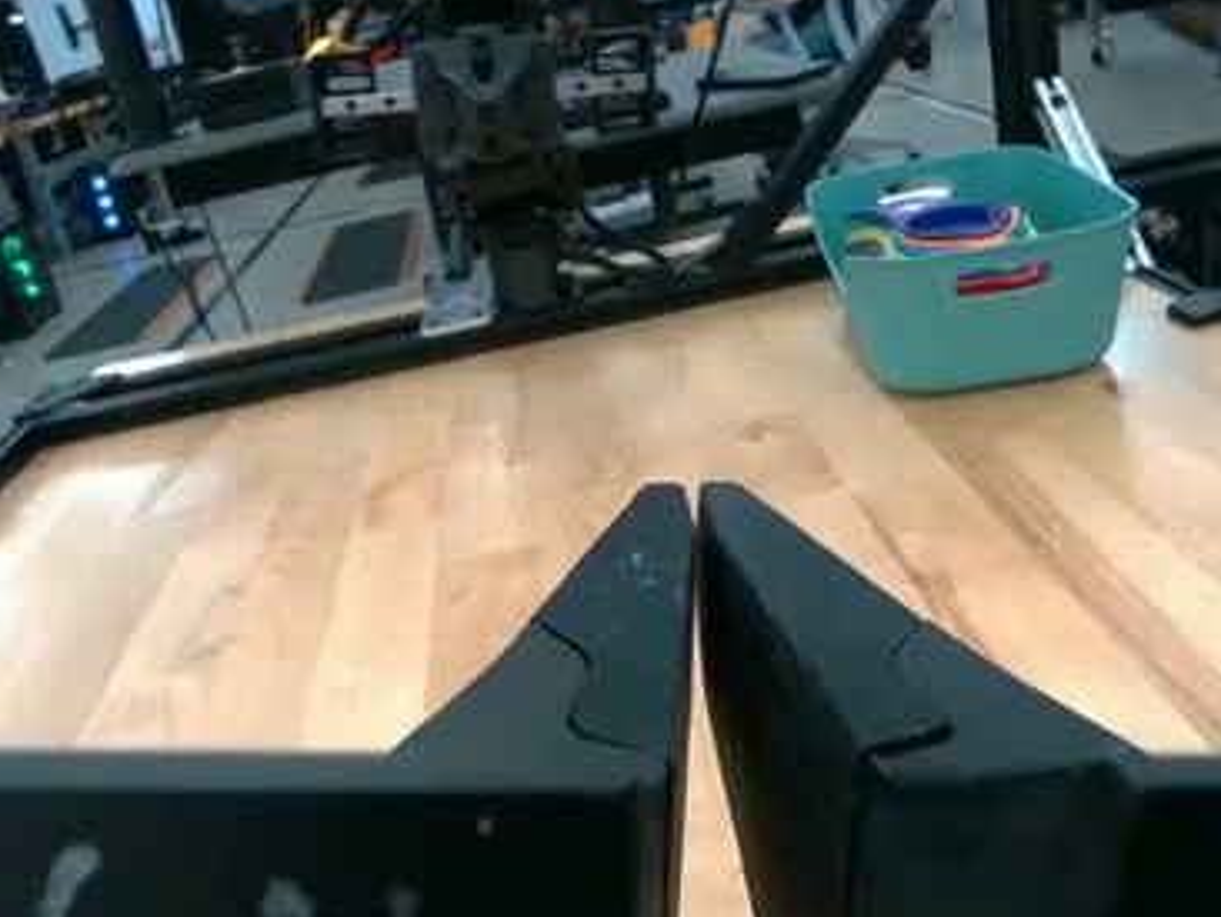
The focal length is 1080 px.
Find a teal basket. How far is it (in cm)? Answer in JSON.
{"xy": [942, 338], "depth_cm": 53.5}
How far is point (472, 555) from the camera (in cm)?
50.2
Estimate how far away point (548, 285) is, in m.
0.770
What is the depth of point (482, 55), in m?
0.562
